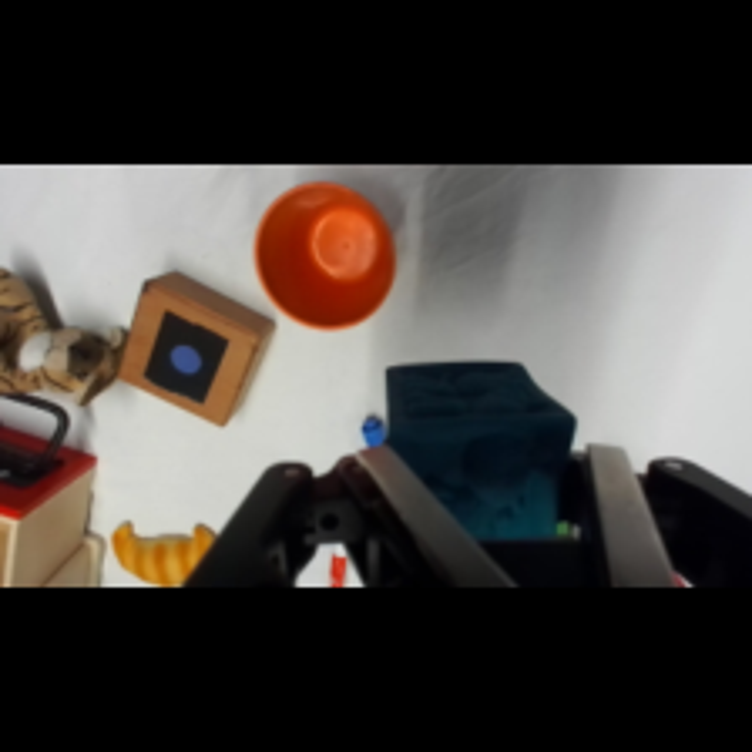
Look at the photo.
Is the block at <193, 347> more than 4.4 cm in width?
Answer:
Yes.
